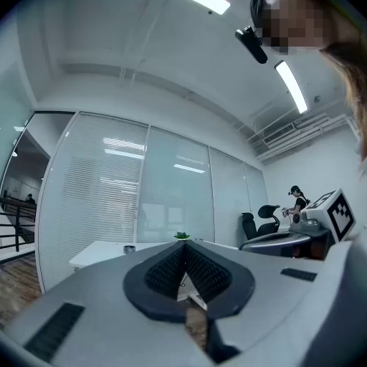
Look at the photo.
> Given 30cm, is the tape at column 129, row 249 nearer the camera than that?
no
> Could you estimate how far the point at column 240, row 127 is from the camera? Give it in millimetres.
2567mm
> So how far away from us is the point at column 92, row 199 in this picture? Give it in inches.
35.1in
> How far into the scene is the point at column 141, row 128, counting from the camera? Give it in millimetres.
1377mm
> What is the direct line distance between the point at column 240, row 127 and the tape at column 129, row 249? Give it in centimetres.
340.1cm
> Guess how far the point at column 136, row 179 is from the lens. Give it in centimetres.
116.4cm
